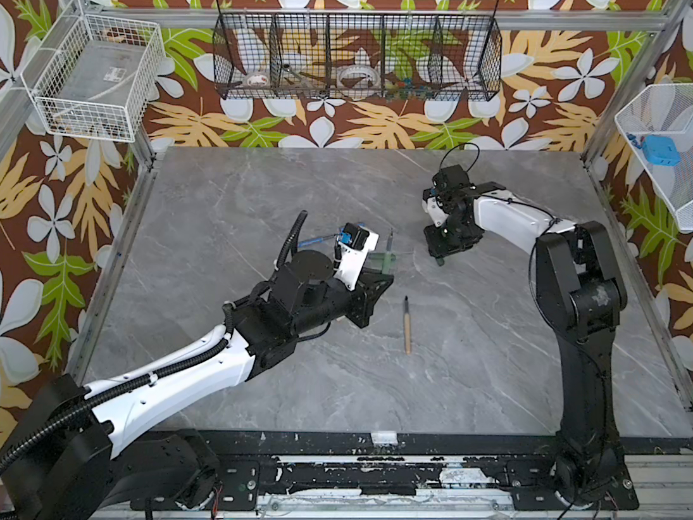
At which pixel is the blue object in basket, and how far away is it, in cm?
(661, 150), 87.2 cm
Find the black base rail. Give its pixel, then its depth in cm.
(264, 471), 77.4 cm
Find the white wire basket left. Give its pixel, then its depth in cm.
(95, 76), 87.4 cm
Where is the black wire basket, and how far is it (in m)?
(276, 47), 0.986 m
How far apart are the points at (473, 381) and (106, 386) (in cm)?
64.6
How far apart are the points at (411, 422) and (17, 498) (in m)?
0.59
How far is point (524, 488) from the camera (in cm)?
75.0
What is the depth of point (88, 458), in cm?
39.9
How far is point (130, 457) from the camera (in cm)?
53.0
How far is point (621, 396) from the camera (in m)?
0.85
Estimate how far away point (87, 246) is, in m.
1.00
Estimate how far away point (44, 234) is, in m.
0.85
